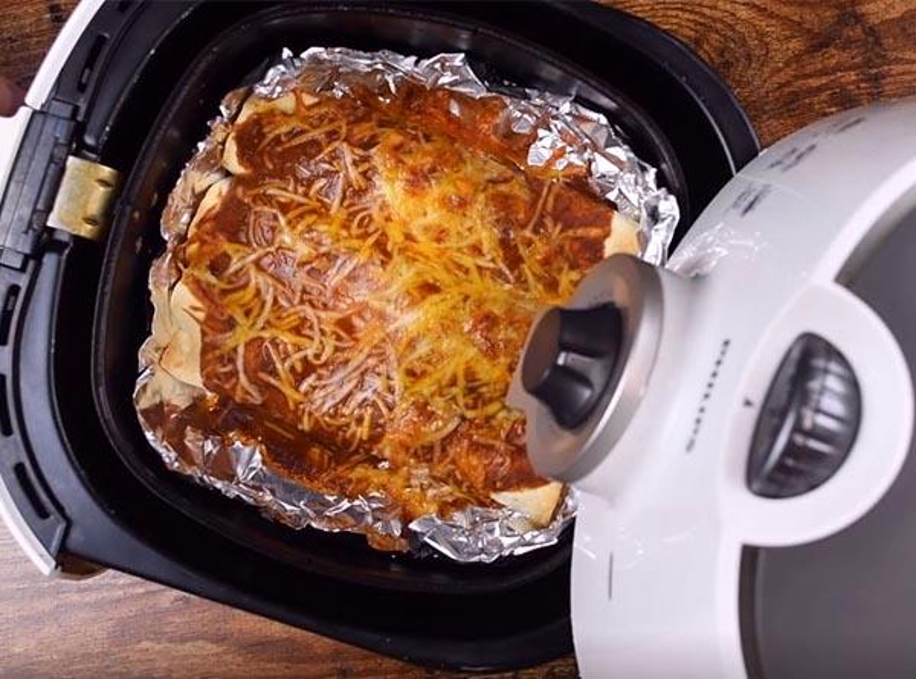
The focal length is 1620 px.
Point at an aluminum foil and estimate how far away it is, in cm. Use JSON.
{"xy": [373, 510], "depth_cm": 61.0}
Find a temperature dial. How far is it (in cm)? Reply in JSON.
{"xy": [805, 421], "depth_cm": 40.4}
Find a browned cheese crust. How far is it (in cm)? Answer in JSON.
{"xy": [377, 296], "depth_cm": 58.4}
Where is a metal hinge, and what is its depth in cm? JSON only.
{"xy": [84, 199], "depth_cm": 57.3}
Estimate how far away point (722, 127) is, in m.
0.561
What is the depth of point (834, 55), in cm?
61.3
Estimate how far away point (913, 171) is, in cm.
41.8
